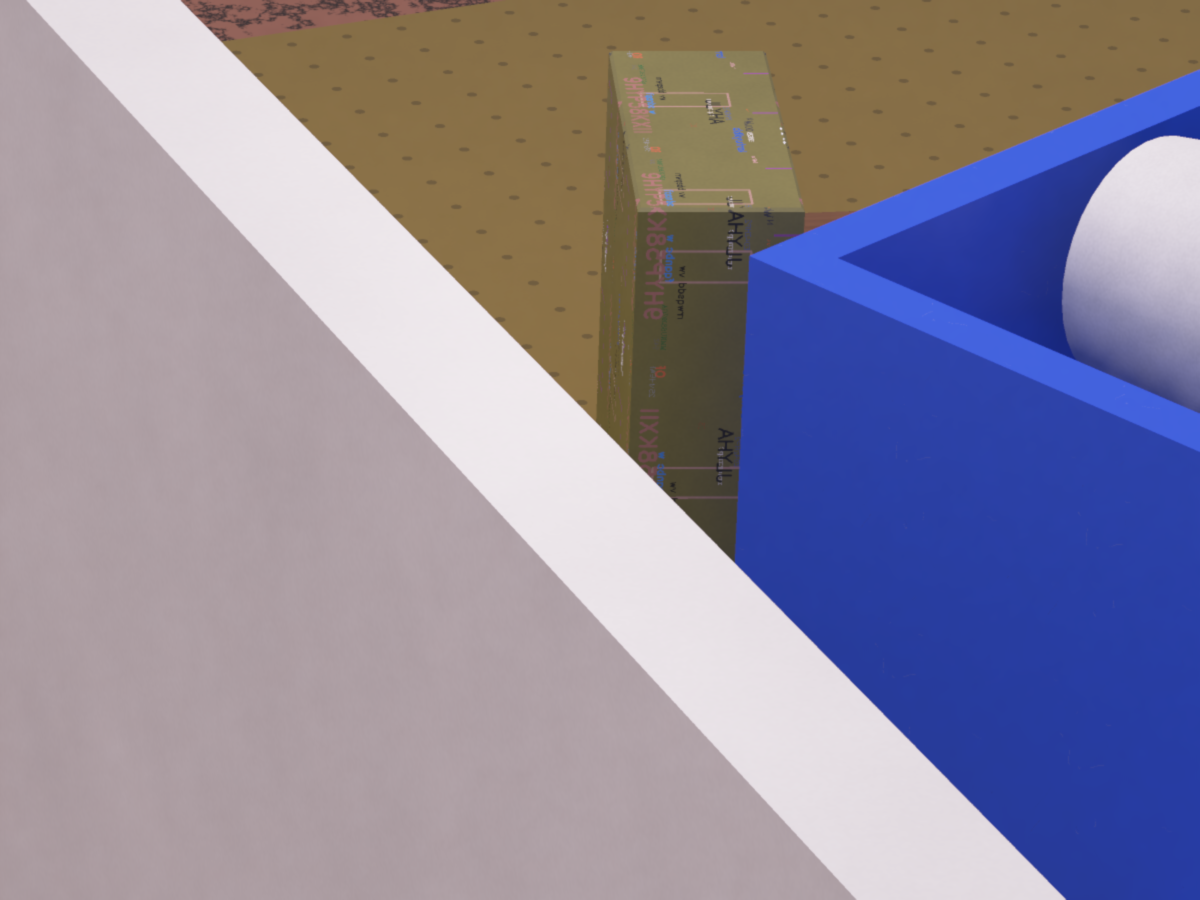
Input: Tell me the distance between the camera and point (1007, 573). Use metres. A rough figure will do.
Output: 1.2
Input: What is the distance between the camera and point (908, 650)? Use metres. A rough figure will do.
Output: 1.2
Input: I'd like to know which is nearer the camera: point (816, 291) or point (813, 215).
Output: point (816, 291)
Input: What's the as-the-crow-flies distance from point (813, 215) to point (625, 388)? Use metres. A rough figure will do.
Output: 0.2
Input: Depth to point (957, 594), please. Use metres. A rough figure will do.
Output: 1.2
Input: I want to know how far point (1188, 374) is from the camera. Use metres. A rough figure will do.
Output: 1.2
Input: How far is point (625, 388) from where the picture was taken? Use metres. A rough figure will do.
Output: 1.3
